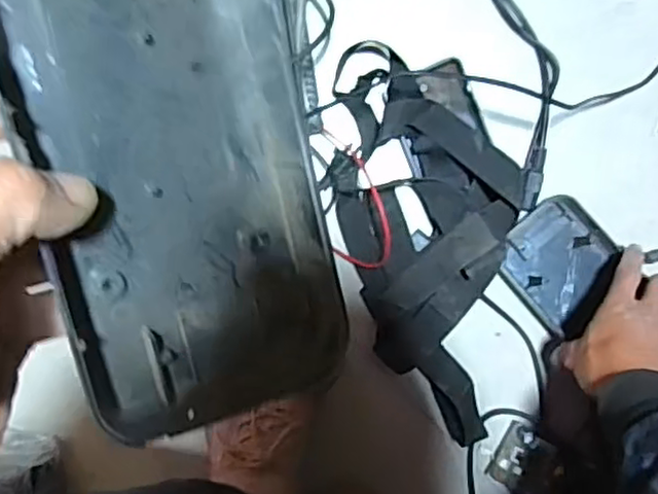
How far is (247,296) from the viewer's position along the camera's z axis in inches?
11.08

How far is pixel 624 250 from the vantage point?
65.4 cm

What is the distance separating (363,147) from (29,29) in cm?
45.8

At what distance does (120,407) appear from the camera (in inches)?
10.33

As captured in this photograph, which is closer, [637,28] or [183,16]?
[183,16]

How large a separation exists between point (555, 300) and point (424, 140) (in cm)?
21.3

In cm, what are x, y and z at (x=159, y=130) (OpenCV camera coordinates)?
(-6.5, -4.5, 26.1)

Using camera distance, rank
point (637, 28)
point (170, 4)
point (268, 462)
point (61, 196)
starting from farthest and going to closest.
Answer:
point (637, 28)
point (268, 462)
point (170, 4)
point (61, 196)

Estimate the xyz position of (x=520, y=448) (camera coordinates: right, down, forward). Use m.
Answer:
(0.195, 0.205, 0.689)

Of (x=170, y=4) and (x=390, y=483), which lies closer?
(x=170, y=4)

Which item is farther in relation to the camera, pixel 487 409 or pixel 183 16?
pixel 487 409

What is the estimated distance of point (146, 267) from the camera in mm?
264

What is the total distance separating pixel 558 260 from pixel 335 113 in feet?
0.89

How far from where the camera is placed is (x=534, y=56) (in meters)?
0.68

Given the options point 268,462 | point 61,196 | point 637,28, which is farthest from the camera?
point 637,28

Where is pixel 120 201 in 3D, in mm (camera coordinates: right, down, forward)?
(-79, -17, 257)

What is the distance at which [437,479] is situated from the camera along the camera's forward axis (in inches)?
28.31

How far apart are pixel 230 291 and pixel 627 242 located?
0.52 m

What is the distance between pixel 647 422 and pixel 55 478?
55.4 cm

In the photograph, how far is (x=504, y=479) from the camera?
708 mm

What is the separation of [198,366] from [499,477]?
0.53 m

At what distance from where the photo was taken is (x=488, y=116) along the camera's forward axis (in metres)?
0.70

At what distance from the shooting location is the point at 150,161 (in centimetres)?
26.1
